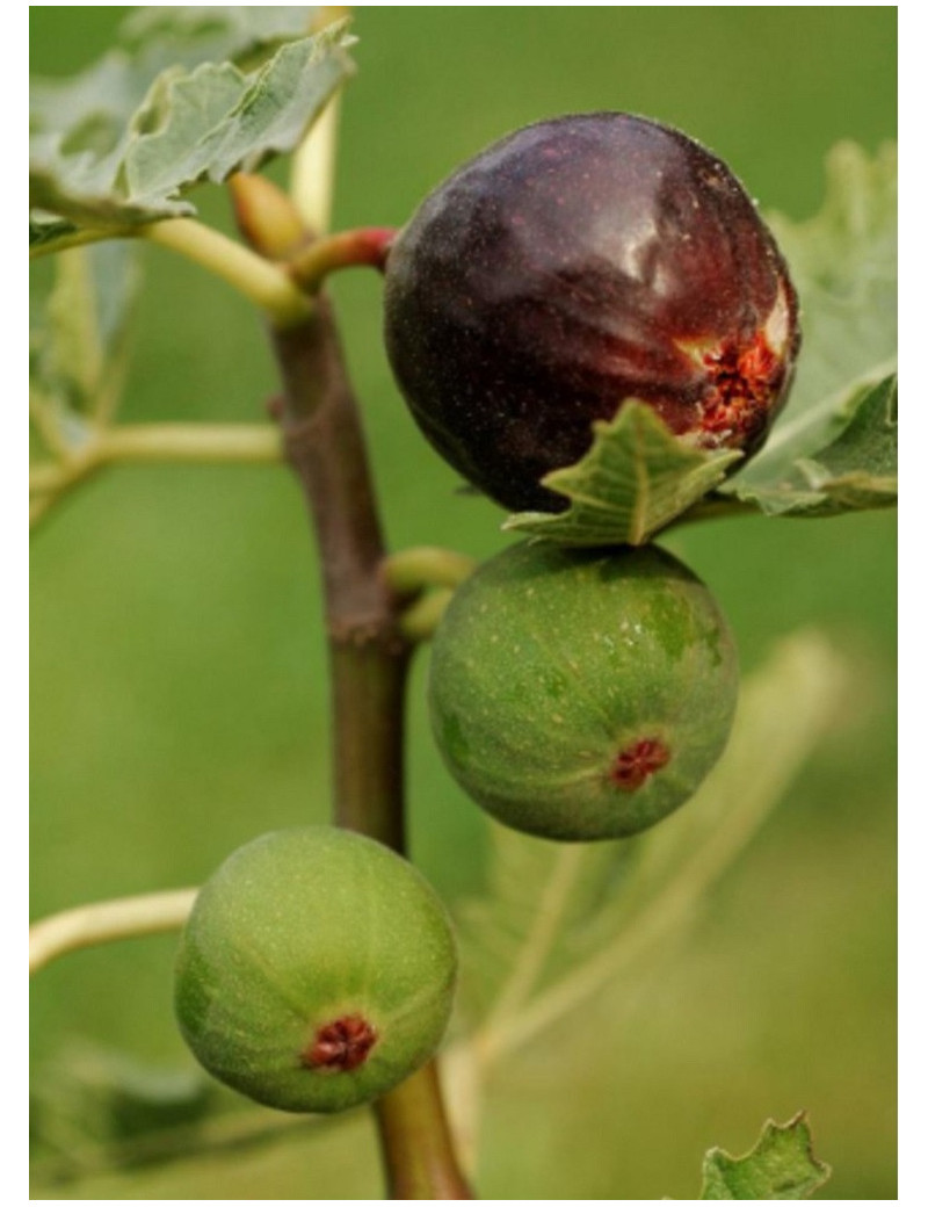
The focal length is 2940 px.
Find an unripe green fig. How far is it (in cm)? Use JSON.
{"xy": [580, 687], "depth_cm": 32.6}
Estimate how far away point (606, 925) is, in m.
0.461
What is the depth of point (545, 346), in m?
0.315
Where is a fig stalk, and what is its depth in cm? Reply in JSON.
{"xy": [362, 677], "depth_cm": 35.6}
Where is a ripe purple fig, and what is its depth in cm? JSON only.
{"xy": [588, 302], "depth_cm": 31.3}
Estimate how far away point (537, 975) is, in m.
0.458
